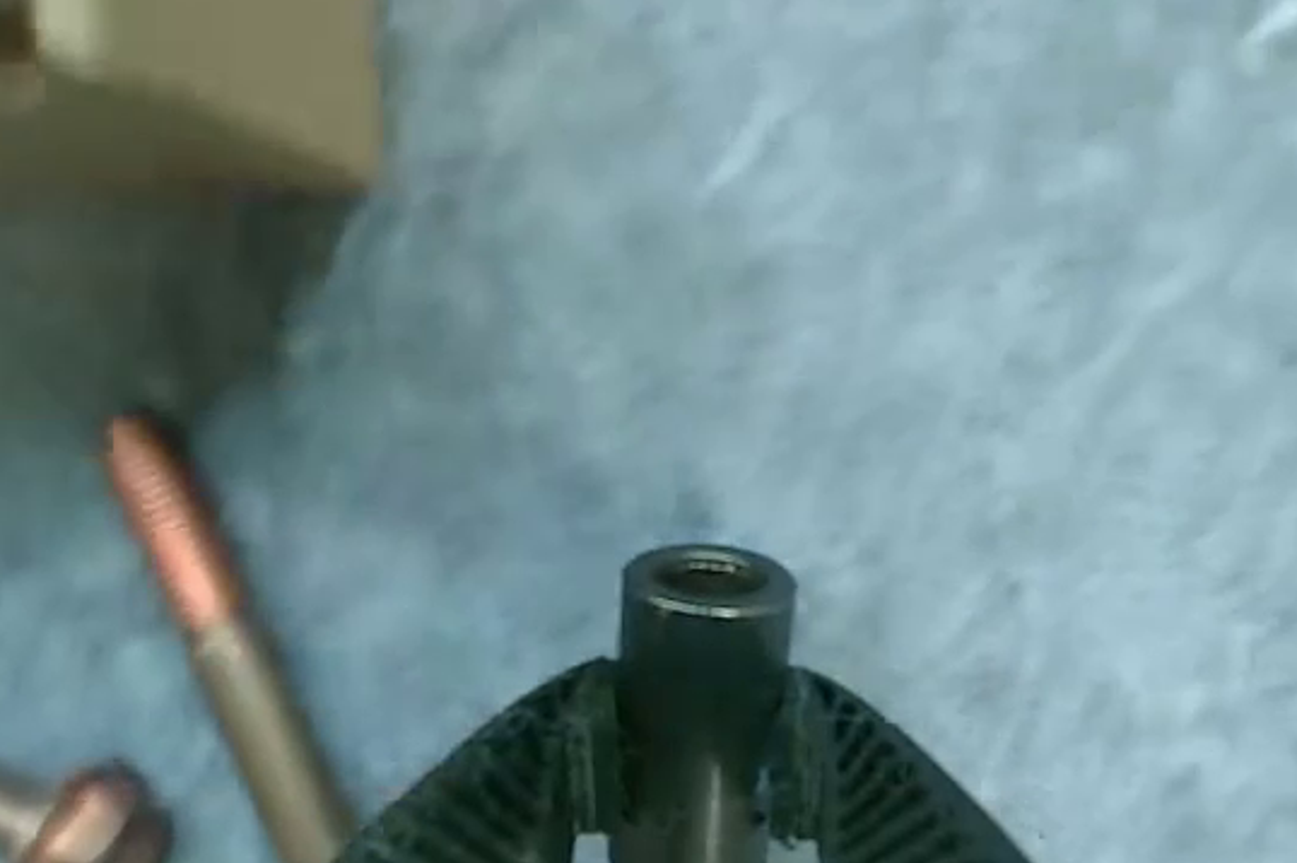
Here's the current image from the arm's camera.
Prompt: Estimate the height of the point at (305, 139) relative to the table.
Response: 1.8 cm

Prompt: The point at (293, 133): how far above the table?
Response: 2.1 cm

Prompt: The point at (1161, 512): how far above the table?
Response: 0.0 cm

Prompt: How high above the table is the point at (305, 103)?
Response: 1.9 cm

